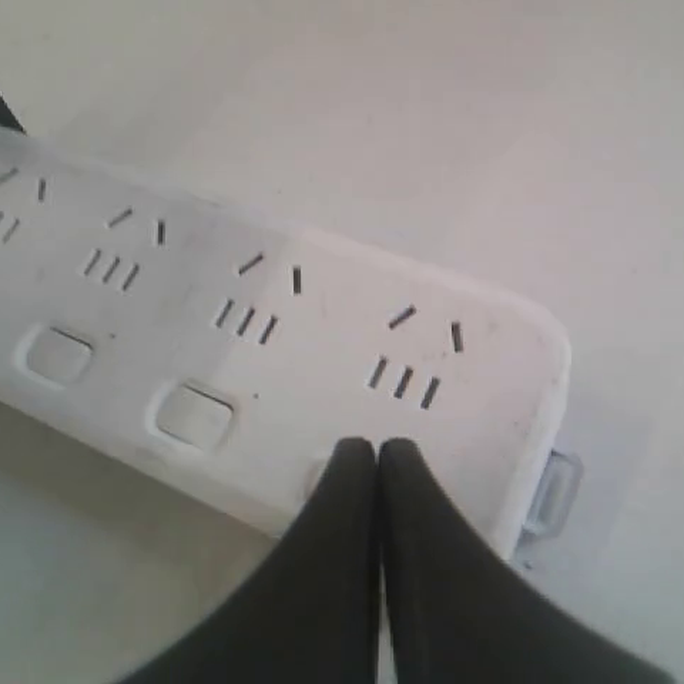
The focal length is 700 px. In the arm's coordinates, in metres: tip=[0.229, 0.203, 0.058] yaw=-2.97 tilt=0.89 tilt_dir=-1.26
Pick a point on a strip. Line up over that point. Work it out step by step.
Strip: pixel (337, 307)
Going straight down, the gripper lands at: (384, 551)
Offset right in the picture: about -0.006 m
Offset up in the picture: about 0.045 m
Picture right, in the arm's axes = (cos(yaw), sin(yaw)) = (cos(-2.97), sin(-2.97)) = (-0.985, -0.171)
Picture up, in the arm's axes = (-sin(yaw), cos(yaw)) = (0.171, -0.985)
Move = offset right * picture right + offset up * picture up = -0.006 * (-0.985, -0.171) + 0.045 * (0.171, -0.985) = (0.014, -0.043) m
New position = tip + move = (0.229, 0.203) + (0.014, -0.043) = (0.243, 0.160) m
Distance to move = sqrt(0.014^2 + (-0.043)^2) = 0.045 m
Lined up before the move (within 0.02 m)? 0.045 >= 0.02, so no
